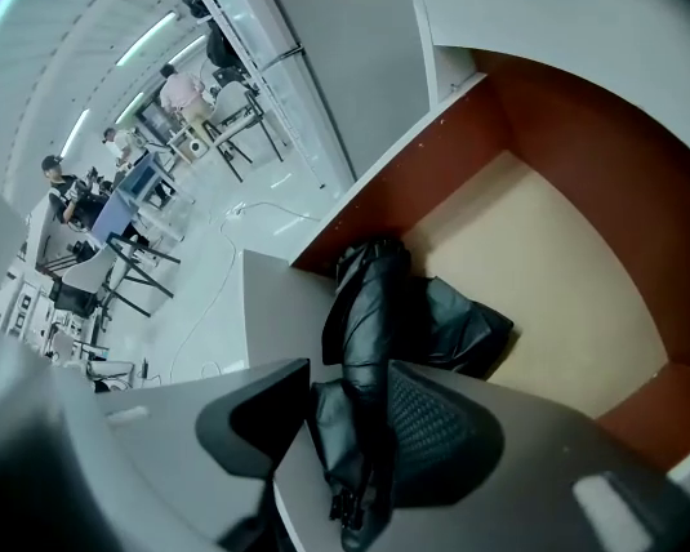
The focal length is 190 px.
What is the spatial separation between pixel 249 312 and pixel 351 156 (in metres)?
0.501

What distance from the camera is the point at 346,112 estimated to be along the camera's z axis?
389 mm

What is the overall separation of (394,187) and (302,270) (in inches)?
5.63

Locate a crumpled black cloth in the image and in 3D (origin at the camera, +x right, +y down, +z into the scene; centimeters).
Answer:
(461, 333), at (9.3, 4.7, 14.0)

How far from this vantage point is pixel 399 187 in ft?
0.569

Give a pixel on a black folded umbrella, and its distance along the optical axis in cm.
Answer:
[370,320], 15.4 cm

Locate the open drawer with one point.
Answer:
(557, 268)

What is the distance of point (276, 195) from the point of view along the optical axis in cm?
124.6

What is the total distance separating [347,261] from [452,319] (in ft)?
0.373

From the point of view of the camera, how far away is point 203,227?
1.509 meters

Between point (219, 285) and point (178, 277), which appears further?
point (178, 277)

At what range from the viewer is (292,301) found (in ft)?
0.663

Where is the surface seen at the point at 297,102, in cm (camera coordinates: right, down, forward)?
(-11.4, -39.7, 35.0)

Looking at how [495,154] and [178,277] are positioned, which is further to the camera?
[178,277]

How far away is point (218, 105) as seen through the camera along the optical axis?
1.203 m

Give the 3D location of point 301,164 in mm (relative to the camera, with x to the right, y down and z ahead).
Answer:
(-333, -830, 1317)

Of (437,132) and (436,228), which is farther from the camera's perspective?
(436,228)

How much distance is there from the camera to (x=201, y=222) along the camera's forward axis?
1.575m

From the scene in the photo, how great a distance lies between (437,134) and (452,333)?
0.169m

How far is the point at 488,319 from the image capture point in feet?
0.433
